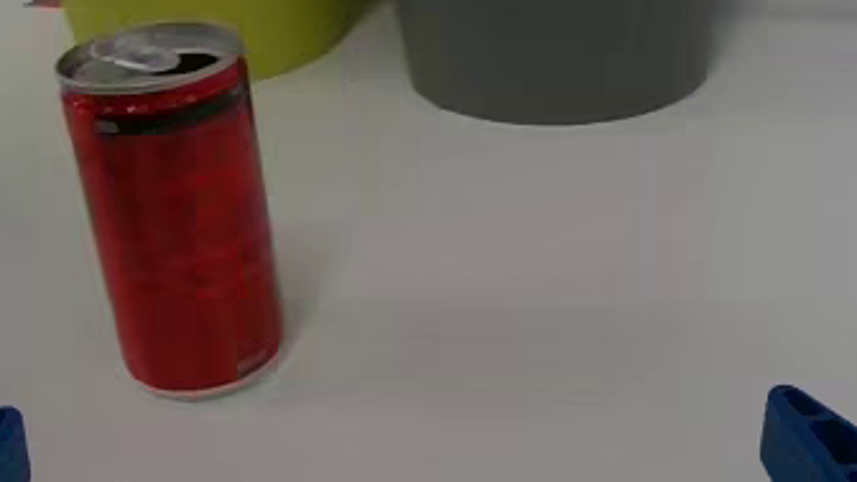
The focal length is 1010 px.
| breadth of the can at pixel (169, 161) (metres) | 0.050 |
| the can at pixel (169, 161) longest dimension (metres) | 0.112 |
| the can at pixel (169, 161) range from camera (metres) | 0.269 |
